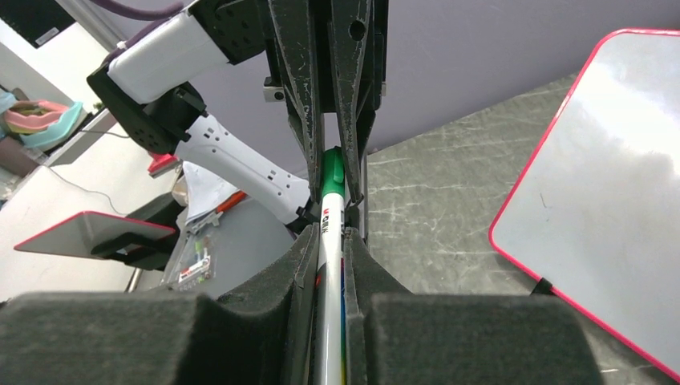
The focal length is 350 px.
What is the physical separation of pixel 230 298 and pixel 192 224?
100.1cm

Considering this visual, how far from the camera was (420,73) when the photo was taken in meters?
0.700

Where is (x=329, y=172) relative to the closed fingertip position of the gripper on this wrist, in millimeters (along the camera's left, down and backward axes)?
(2, -28, -24)

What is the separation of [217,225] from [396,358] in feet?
3.128

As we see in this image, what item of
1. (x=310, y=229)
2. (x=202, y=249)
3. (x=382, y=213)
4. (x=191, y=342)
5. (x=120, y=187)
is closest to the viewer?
(x=191, y=342)

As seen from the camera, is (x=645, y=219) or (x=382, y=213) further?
(x=382, y=213)

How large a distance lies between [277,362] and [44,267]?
246.4cm

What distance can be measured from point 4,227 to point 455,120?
8.745 ft

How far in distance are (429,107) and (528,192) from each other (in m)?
0.363

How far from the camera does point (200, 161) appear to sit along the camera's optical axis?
484mm

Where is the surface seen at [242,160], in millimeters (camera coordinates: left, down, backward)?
(148, -44, -497)

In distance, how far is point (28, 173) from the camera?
7.935ft

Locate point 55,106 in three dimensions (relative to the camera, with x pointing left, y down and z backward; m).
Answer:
(2.161, -0.629, -2.558)

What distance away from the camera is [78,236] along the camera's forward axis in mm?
1011

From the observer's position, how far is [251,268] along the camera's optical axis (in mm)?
742

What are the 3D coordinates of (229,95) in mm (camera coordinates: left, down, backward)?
(250, -205, -744)

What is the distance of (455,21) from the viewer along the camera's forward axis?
62.9cm

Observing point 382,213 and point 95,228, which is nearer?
point 382,213

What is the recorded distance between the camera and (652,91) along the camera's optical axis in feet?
1.183

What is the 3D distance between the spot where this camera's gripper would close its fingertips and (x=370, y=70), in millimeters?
99

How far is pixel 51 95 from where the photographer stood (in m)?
2.607

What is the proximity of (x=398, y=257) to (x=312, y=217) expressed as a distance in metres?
0.166

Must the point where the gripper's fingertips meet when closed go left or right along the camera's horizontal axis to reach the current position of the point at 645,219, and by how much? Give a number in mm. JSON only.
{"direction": "right", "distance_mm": 305}

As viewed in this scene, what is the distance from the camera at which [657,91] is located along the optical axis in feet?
1.172

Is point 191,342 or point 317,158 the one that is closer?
point 191,342

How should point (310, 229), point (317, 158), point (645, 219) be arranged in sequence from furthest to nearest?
point (645, 219), point (317, 158), point (310, 229)

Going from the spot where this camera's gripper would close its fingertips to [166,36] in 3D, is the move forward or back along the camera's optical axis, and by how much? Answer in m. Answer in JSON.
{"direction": "forward", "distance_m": 0.175}
